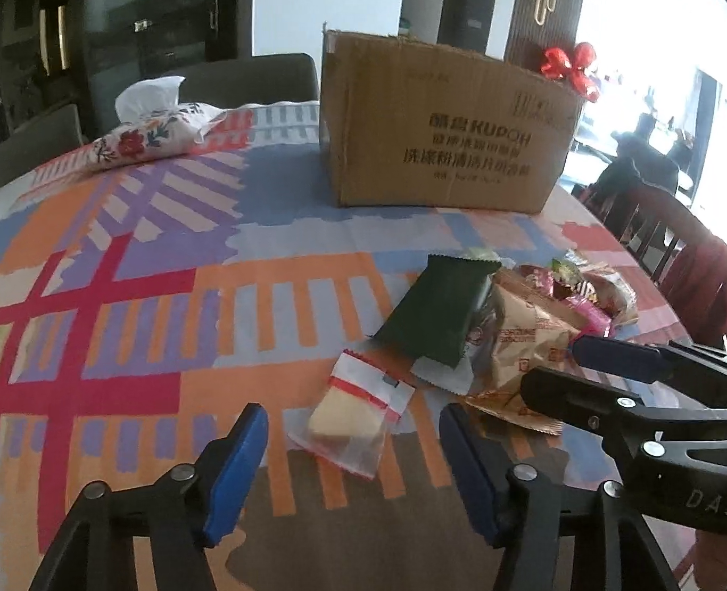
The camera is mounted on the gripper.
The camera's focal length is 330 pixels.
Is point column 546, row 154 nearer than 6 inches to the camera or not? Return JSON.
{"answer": false}
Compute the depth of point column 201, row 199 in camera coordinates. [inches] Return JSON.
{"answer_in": 10.9}
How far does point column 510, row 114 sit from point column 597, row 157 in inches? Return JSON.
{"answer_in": 119.5}
